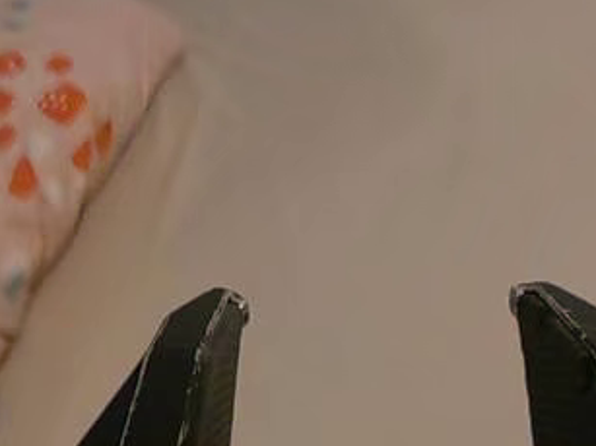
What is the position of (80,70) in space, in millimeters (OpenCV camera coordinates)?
(-185, -130, 689)

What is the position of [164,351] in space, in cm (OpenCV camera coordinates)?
(-1.5, 1.5, 9.0)

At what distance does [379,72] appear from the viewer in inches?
29.69

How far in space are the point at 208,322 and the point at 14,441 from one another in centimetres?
51.6

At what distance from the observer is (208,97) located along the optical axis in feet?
2.531

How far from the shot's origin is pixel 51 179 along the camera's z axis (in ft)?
2.042

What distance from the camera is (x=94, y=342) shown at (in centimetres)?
59.6

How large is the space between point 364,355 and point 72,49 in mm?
380

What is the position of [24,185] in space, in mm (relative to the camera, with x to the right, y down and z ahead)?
(-204, -28, 604)

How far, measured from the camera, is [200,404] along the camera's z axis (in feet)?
0.271

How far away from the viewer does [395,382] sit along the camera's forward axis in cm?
51.3

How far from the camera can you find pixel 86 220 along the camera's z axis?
687 millimetres

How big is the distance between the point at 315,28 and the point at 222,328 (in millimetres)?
747

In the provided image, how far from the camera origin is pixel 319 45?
79.6 cm

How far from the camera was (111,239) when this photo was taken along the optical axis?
664 millimetres
